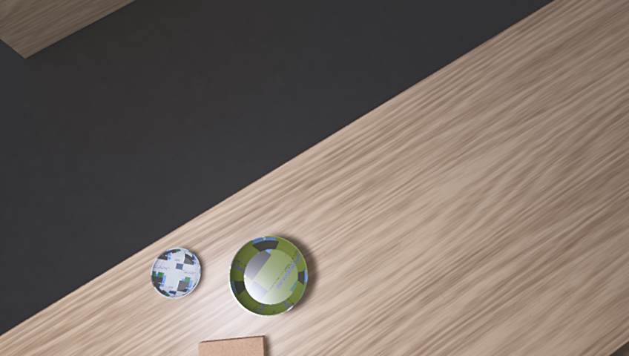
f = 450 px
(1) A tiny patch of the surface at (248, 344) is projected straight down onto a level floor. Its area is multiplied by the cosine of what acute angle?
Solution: 0 degrees.
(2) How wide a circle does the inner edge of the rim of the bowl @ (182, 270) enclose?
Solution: 9 centimetres.
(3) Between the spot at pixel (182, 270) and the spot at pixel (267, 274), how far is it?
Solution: 17 centimetres.
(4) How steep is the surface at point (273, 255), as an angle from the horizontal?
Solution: 0 degrees.
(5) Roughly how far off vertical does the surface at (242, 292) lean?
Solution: 25 degrees.
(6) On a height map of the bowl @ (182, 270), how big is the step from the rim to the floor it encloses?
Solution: 2 centimetres.
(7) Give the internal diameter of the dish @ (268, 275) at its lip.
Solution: 14 centimetres.
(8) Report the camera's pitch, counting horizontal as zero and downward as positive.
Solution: 76 degrees.
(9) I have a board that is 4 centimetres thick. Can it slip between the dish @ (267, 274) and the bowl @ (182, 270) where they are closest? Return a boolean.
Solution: True
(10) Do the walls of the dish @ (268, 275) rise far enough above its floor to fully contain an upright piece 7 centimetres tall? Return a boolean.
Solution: False
